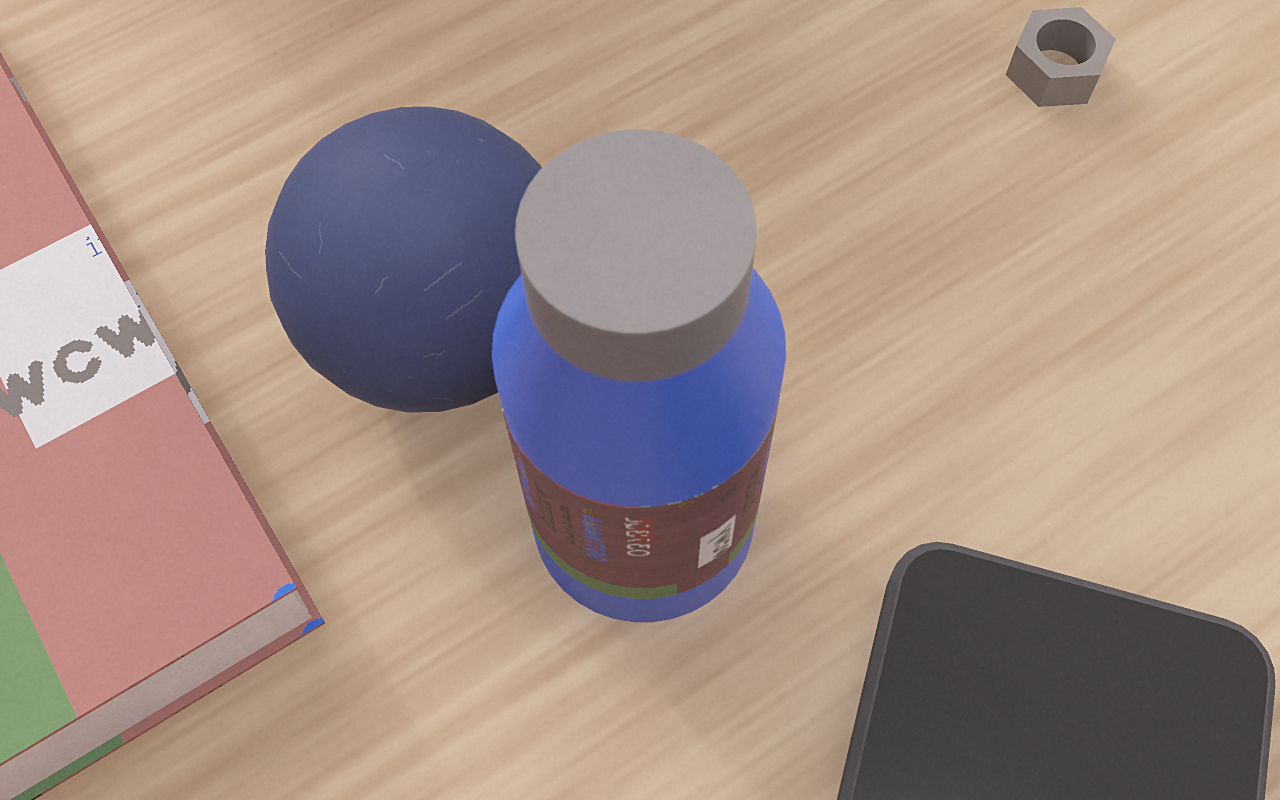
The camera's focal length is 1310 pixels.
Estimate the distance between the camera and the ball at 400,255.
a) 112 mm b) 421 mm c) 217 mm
c
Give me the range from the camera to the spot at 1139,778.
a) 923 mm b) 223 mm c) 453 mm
b
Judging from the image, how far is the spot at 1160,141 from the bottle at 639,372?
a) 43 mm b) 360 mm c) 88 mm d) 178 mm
d
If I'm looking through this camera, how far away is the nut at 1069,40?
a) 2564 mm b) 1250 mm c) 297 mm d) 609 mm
c
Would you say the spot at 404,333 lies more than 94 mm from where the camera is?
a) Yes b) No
a
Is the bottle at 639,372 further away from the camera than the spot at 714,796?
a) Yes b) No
b
